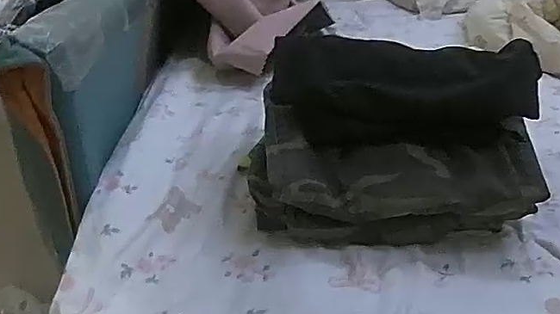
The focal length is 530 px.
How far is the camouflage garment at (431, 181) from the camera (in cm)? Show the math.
Actual size: about 30.4 cm
Endpoints: (250, 163), (549, 194)
Apparent size = sqrt((549 - 250)^2 + (194 - 163)^2) = 301 px
Depth = focal length * actual size / apparent size = 530 * 30.4 / 301 = 53.5 cm
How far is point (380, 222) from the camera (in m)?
0.529
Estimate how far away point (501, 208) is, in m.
0.510
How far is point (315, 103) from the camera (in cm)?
52.5
